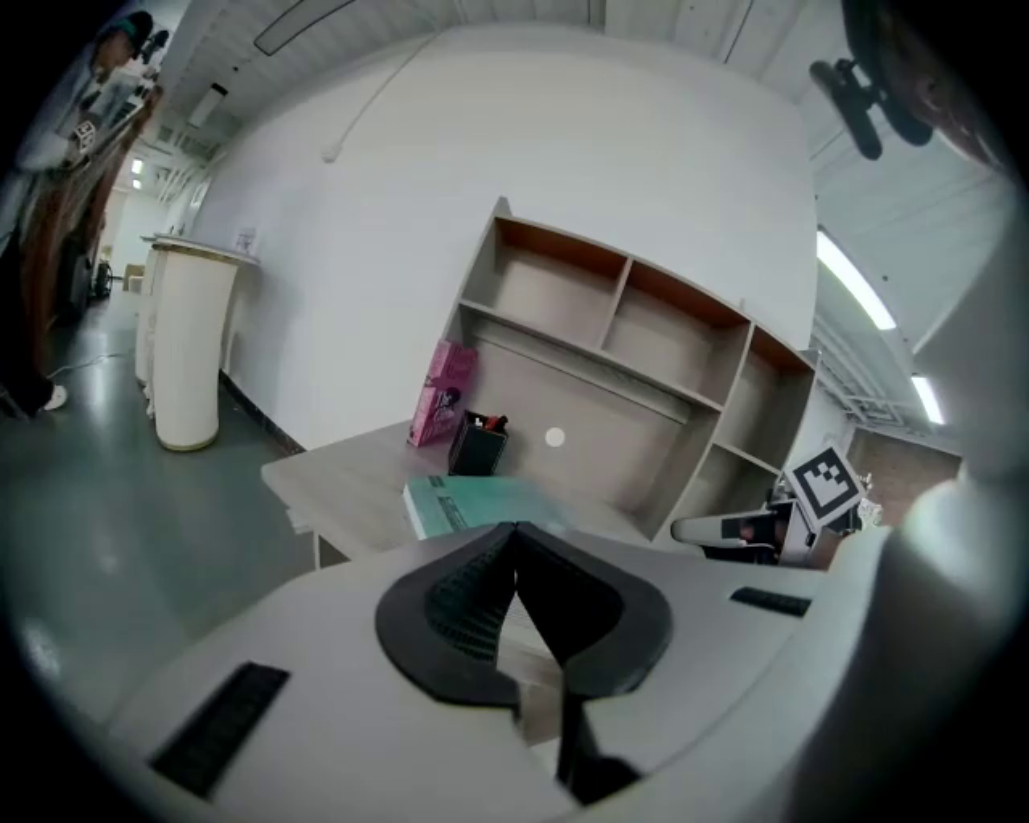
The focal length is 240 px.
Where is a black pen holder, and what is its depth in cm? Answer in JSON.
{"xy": [476, 450], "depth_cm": 46.2}
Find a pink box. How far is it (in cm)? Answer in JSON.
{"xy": [438, 415], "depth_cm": 56.0}
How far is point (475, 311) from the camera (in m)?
0.520
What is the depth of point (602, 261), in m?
0.482
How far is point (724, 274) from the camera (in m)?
0.494
